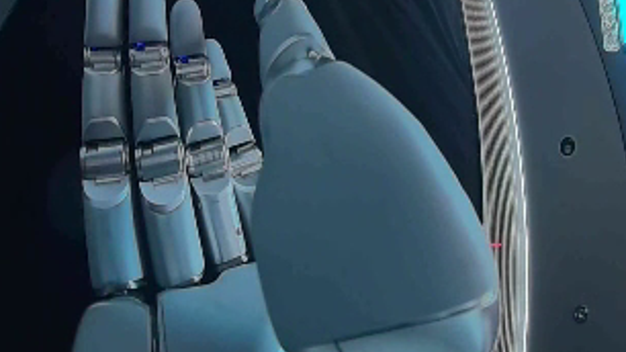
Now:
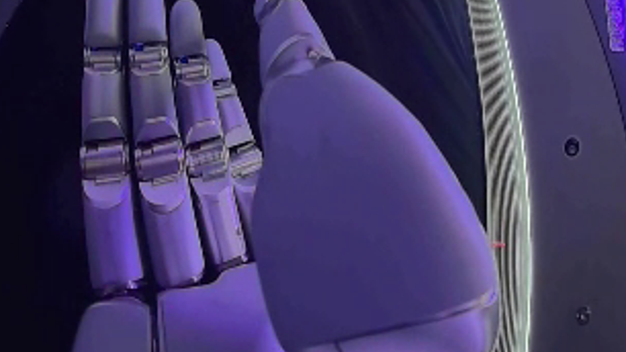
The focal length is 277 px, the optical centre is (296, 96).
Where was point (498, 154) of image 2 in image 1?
[494, 156]
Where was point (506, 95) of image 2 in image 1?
[502, 98]
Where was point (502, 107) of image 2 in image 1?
[498, 110]
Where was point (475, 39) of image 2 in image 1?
[470, 42]
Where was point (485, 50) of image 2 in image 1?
[481, 54]
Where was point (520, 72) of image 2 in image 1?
[515, 73]
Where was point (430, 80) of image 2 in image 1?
[425, 83]
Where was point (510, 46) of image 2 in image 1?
[505, 46]
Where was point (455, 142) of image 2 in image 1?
[451, 144]
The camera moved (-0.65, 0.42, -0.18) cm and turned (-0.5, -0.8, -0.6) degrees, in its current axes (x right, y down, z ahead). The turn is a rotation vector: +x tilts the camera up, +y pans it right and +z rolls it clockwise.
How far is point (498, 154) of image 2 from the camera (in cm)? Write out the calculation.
In image 1: (494, 156)
Lens distortion: too large to triangulate
Estimated depth ≈ 116.9 cm
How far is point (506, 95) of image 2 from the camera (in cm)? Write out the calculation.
In image 1: (502, 98)
Lens distortion: too large to triangulate
Estimated depth ≈ 127.4 cm
